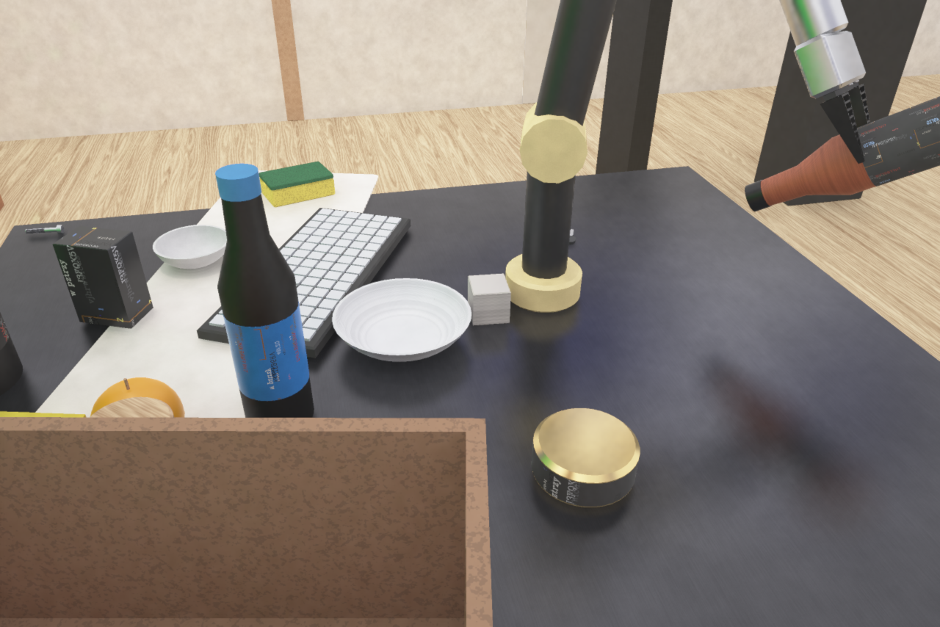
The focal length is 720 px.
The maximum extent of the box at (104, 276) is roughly 10.5 cm.
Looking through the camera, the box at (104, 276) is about 72.3 cm away.
